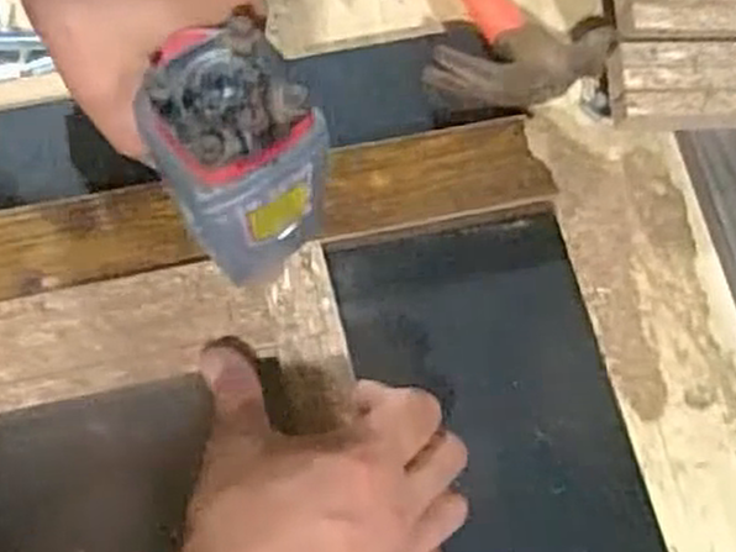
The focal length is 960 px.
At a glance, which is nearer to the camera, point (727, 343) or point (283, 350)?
point (283, 350)

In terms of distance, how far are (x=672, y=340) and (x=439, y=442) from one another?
0.513 feet

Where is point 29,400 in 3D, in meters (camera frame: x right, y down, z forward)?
(-0.146, 0.054, 0.398)

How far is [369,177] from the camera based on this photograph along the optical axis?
1.521 feet

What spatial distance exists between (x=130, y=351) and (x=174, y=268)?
0.141 ft

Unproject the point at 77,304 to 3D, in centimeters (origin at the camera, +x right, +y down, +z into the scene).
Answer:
(-12.9, 1.3, 41.4)

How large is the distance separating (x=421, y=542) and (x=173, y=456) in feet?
0.39

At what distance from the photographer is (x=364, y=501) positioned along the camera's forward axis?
35.5 centimetres

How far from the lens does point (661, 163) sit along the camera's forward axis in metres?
0.52

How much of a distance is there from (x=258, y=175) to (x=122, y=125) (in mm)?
63

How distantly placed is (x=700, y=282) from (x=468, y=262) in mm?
119

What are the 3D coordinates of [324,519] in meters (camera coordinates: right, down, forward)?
(-0.017, 0.089, 0.346)

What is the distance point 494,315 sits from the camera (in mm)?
463

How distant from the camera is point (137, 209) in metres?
0.44

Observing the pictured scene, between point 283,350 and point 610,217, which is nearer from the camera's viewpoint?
point 283,350

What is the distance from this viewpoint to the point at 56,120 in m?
0.47

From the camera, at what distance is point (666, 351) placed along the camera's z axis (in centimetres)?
47.7

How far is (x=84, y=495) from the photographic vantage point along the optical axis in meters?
0.41

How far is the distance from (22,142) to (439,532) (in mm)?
274

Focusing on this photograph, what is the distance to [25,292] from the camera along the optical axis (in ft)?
1.37
